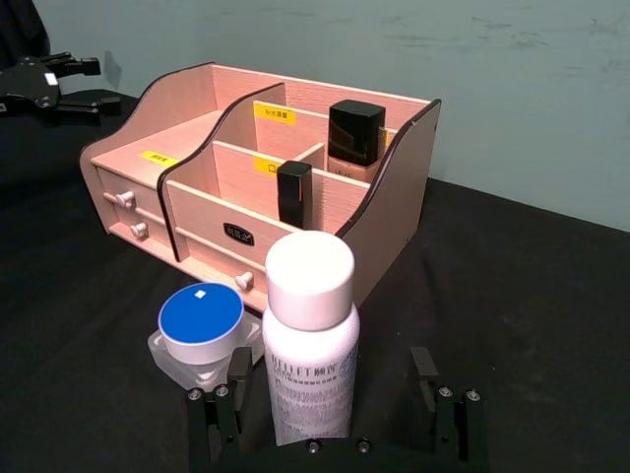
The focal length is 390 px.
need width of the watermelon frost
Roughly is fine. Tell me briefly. 0.05 metres or so.
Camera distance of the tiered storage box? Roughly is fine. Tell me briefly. Around 0.30 metres.
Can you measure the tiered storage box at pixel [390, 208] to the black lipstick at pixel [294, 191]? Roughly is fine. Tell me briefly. About 0.08 metres apart.
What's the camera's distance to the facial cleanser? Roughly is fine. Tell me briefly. 0.15 metres or so.
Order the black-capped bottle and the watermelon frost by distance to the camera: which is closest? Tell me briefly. The watermelon frost, it seems.
